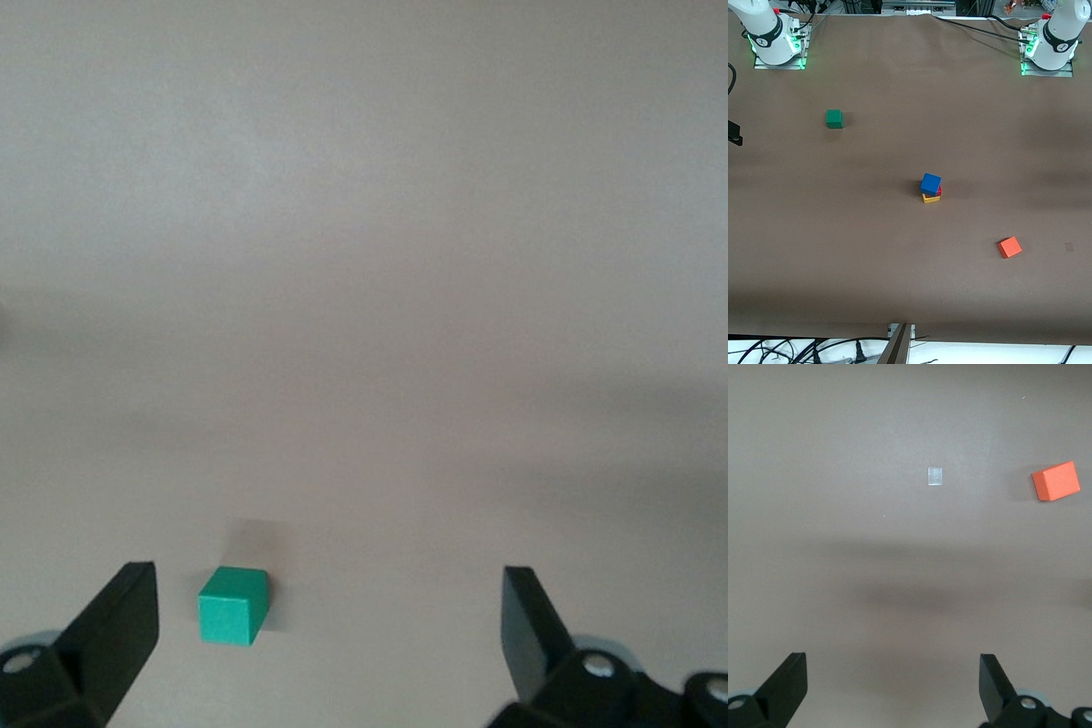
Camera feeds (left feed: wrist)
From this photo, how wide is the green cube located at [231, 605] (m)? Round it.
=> 0.07
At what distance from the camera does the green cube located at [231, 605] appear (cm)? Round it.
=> 52
